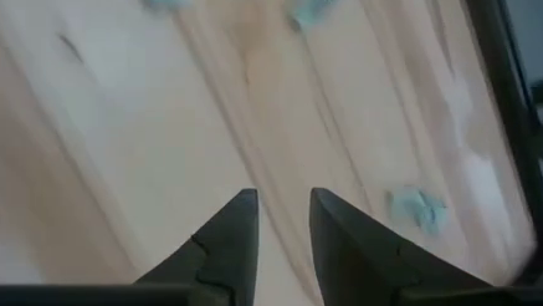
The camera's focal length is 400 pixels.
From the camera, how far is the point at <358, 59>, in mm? 274 millimetres
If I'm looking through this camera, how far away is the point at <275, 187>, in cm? 24.0 centimetres
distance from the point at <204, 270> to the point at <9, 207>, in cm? 14.6 centimetres
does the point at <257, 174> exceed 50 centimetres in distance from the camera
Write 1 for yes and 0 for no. 0
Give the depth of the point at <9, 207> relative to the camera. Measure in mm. 167 millimetres
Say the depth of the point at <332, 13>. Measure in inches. 10.3 inches
